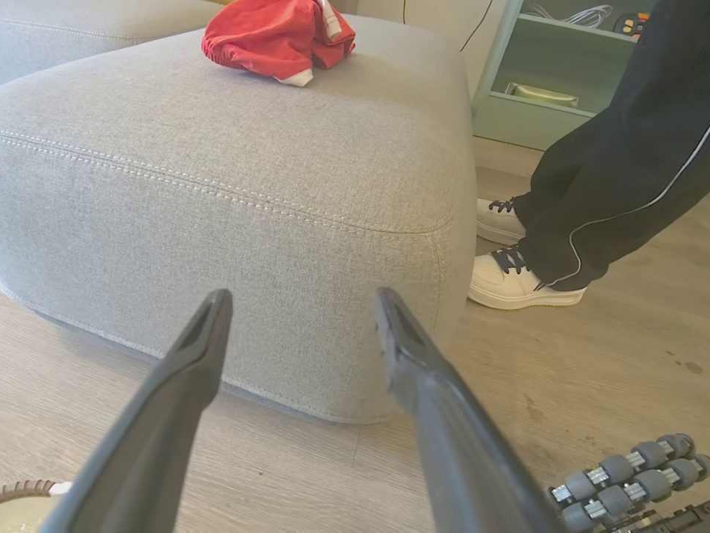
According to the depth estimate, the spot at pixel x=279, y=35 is 36.3 centimetres from the camera.
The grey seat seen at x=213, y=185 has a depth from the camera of 27.4 centimetres.
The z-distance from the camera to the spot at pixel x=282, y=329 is 31.1 centimetres.
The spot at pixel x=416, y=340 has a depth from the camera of 8.3 centimetres.
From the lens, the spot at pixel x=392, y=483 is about 46.6 centimetres away.
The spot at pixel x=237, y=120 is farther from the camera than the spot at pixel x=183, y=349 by 23.5 centimetres.
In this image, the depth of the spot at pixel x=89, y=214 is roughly 29.3 centimetres.
